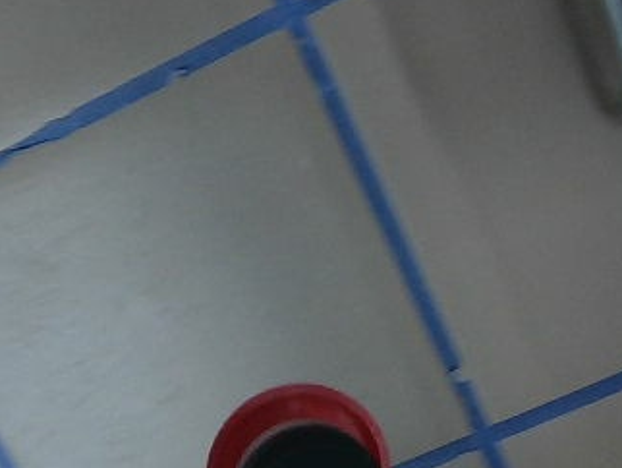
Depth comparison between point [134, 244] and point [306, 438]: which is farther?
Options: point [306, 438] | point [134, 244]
point [134, 244]
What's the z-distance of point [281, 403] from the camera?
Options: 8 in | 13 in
8 in
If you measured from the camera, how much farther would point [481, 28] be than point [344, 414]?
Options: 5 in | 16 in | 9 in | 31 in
9 in
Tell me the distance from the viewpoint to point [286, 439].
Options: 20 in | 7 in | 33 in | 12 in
7 in
